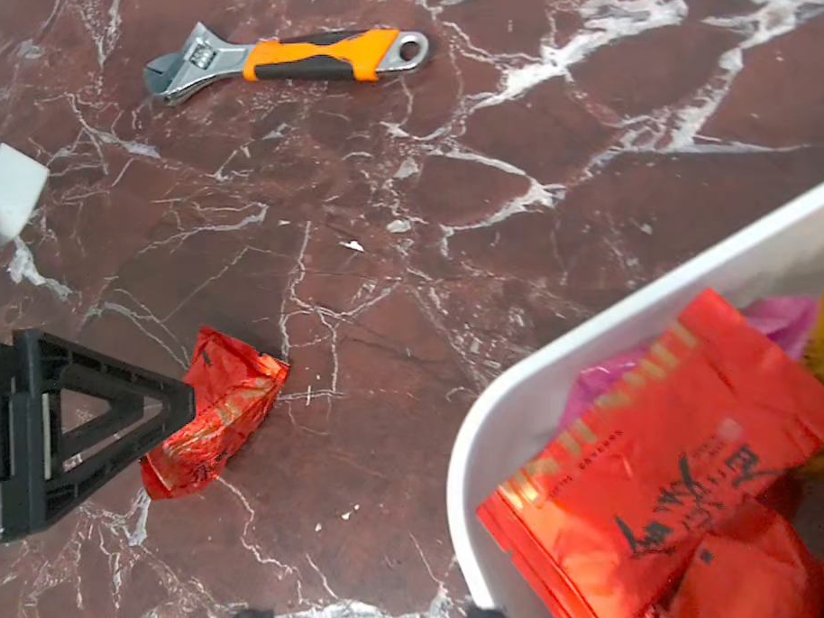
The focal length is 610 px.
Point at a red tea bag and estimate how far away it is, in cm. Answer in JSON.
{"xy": [718, 415], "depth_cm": 19.4}
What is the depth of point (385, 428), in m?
0.299
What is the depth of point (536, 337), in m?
0.285
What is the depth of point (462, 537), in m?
0.209
